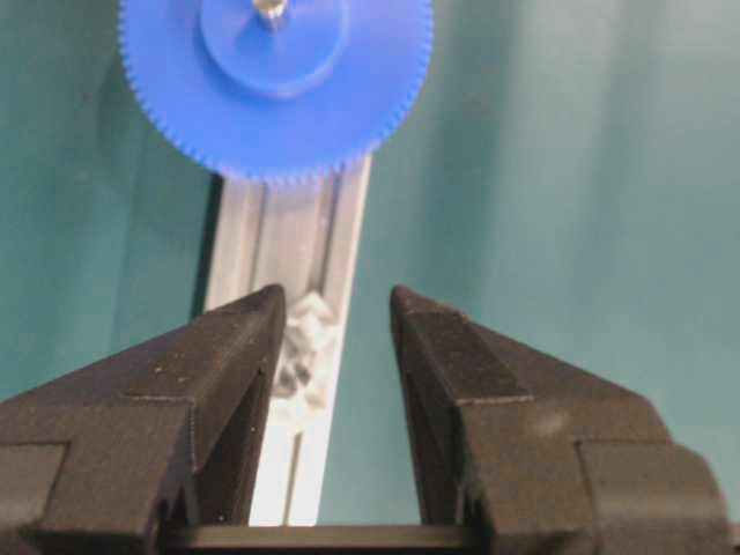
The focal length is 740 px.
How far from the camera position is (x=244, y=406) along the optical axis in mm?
137

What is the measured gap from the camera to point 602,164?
35.3 centimetres

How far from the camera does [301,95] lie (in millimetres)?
300

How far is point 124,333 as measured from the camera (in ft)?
1.09

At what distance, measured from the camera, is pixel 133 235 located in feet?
1.12

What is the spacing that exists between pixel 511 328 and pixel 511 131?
3.75 inches

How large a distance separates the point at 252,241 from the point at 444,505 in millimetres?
233

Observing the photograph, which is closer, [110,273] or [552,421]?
[552,421]

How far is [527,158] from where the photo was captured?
35.2cm

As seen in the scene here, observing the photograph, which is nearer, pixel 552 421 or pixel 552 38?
pixel 552 421

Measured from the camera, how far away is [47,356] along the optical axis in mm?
330

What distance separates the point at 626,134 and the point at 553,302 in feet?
0.30

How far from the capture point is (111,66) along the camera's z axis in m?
0.35

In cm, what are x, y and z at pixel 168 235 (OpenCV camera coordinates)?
(-8.7, -1.7, 34.1)

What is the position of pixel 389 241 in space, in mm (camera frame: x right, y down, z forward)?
(15, -15, 343)

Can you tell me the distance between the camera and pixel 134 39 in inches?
11.87

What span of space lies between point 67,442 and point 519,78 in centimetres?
31.5

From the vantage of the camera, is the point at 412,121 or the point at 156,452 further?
the point at 412,121

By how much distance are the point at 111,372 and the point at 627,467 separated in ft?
0.23

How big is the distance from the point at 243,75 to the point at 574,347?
0.19m

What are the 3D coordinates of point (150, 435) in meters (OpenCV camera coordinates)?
(-0.025, 0.020, 0.089)
